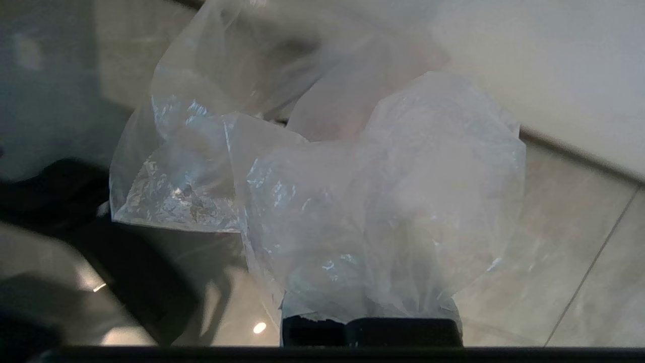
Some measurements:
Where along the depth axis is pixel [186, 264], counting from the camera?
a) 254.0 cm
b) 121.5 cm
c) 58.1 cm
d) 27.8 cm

c)

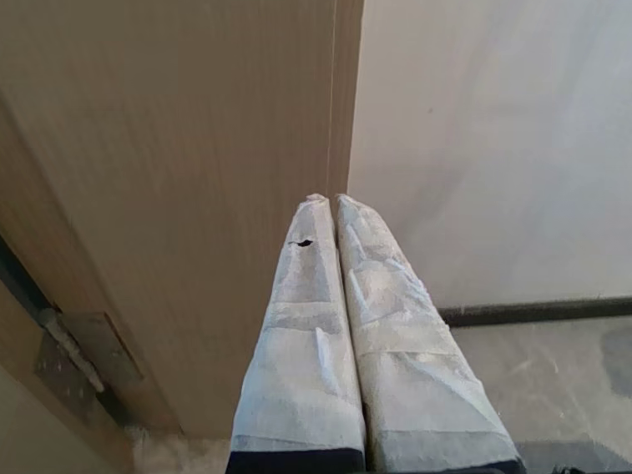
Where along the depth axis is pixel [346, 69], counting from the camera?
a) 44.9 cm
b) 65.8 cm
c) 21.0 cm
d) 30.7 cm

d)

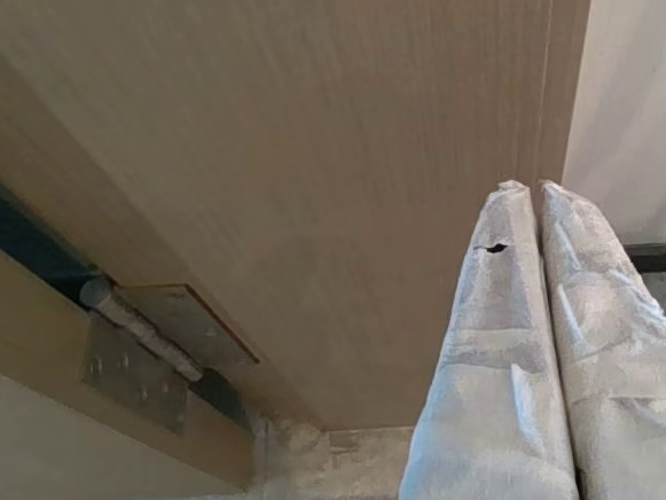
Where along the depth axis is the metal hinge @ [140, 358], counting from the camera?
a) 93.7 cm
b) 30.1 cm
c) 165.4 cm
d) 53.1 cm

d)

